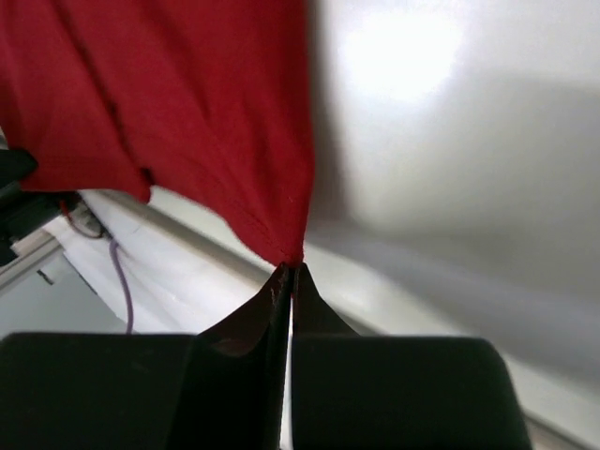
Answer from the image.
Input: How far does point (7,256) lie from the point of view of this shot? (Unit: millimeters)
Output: ~368 mm
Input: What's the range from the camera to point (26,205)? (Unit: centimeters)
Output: ~36.5 cm
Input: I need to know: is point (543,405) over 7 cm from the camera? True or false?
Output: True
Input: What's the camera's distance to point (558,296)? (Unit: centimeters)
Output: ~11.2 cm
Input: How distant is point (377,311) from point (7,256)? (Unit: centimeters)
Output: ~38.7 cm
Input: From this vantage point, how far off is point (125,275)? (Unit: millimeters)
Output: ~502 mm
